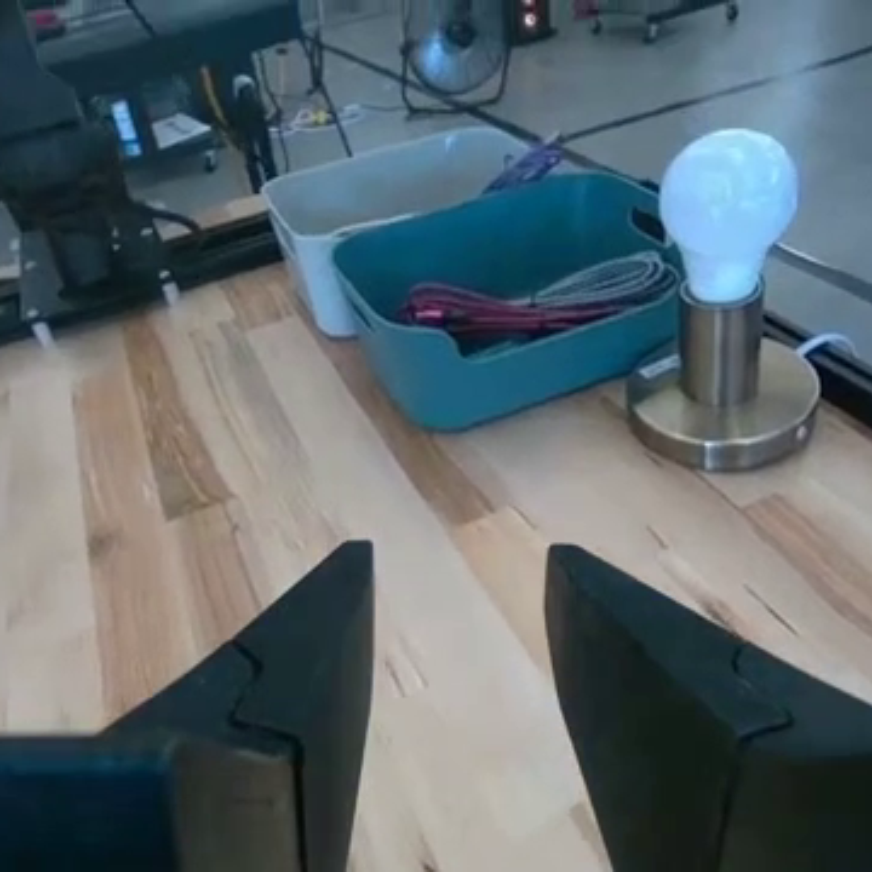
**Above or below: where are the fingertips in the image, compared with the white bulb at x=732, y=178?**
below

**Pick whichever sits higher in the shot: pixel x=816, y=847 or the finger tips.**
the finger tips

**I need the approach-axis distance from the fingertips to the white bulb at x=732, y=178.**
about 26.1 cm

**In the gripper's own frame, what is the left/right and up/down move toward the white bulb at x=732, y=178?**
right: 13.7 cm, then up: 4.2 cm

